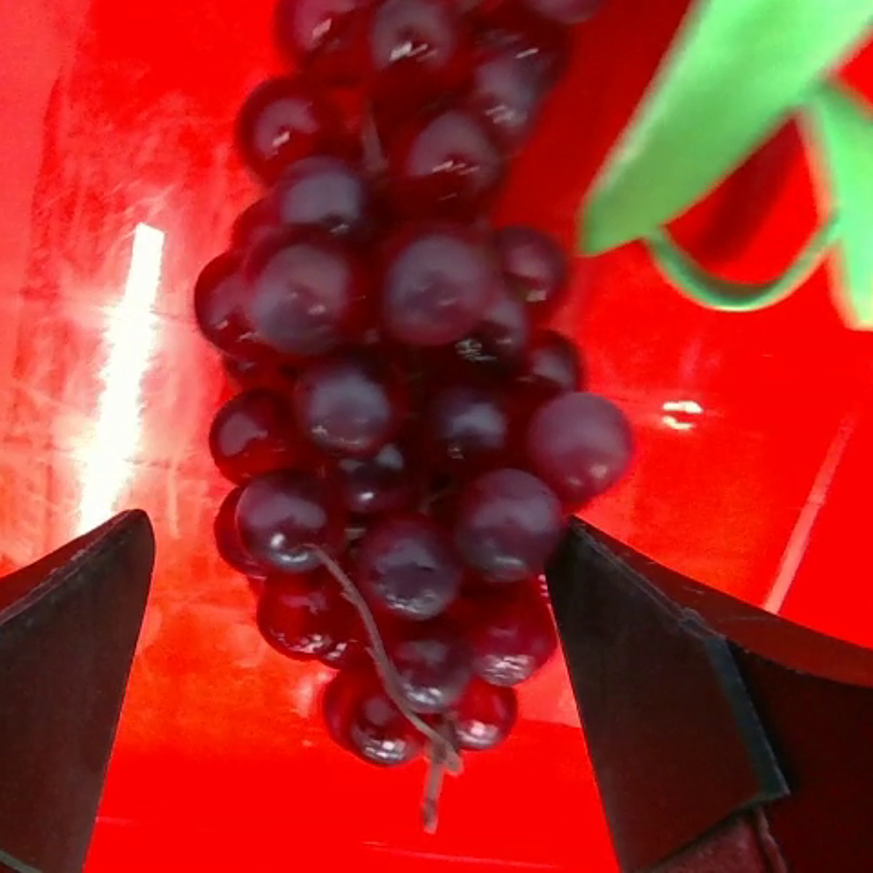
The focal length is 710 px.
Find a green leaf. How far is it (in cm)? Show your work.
Position in the image: (744, 62)
Edge pixels: (670, 56), (758, 142)
Size in the image = √((758 − 670)² + (142 − 56)²) = 123 px
Physical size ≈ 2.0 cm
Distance = focal length × physical size ÷ size in the image = 710 × 2.0 ÷ 123 = 11.5 cm
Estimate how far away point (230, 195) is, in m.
0.164
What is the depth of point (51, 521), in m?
0.190
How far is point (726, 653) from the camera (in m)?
0.081
